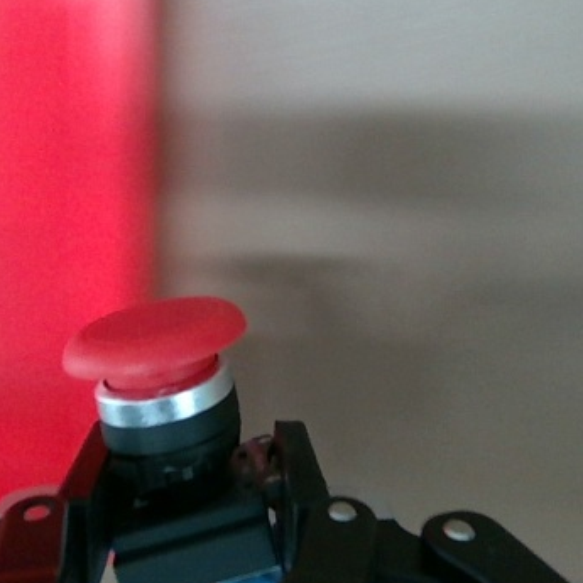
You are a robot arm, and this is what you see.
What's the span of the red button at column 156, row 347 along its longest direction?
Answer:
~3.9 centimeters.
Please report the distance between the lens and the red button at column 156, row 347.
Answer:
~13.0 centimeters.
